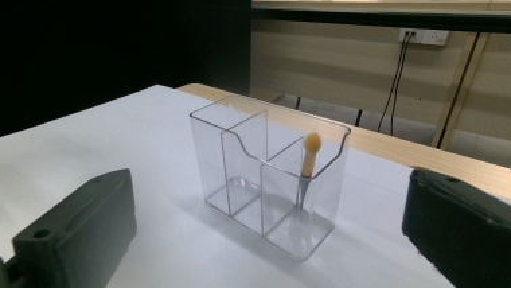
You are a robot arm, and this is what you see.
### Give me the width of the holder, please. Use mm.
Around 130 mm

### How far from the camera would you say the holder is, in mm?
Around 223 mm

